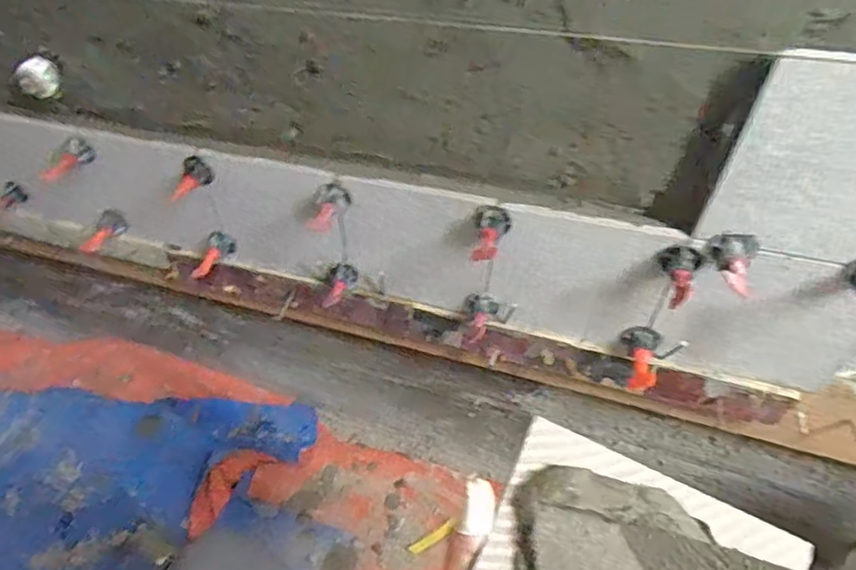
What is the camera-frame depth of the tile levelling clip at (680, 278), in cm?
45.2
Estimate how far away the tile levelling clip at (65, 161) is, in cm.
62.9
